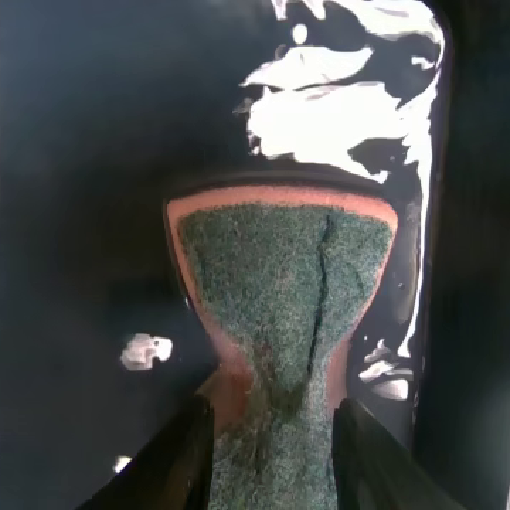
Q1. how far should the hand go to the side and up or down to be in front of the green-faced sponge located at (281,299)
No need to be exact.
A1. 0.00 meters to the right; 0.03 meters up

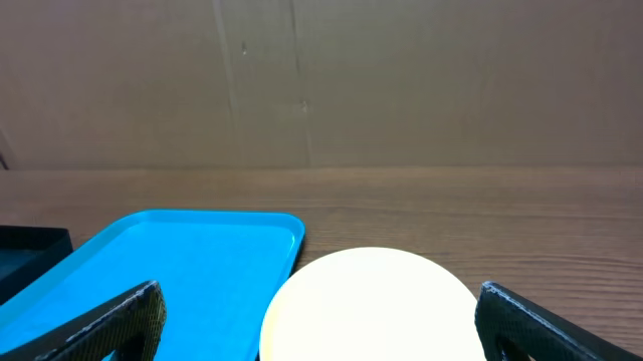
Q2. how far should the hand go to the side and up or down to be in front of the plates located at (367,300)
No need to be exact.
A2. 0.05 meters to the right; 0.17 meters down

